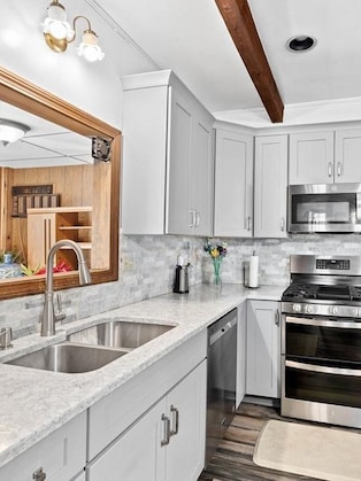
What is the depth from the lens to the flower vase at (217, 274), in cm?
343.9
